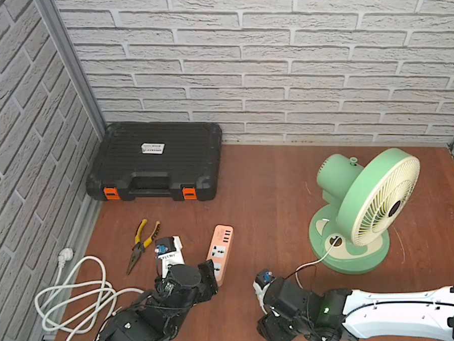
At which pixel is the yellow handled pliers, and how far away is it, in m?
(136, 253), 0.962 m
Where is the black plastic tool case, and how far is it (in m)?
(141, 158), 1.095 m
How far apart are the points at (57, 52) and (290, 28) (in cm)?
61.9
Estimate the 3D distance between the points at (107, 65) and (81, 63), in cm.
6.7
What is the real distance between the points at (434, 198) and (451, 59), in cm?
40.1
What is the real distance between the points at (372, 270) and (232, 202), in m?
0.433
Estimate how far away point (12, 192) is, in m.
0.792
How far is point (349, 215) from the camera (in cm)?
73.9
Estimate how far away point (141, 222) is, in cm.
101.5
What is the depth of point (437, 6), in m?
0.911
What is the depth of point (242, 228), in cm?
102.7
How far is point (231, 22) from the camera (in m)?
0.942
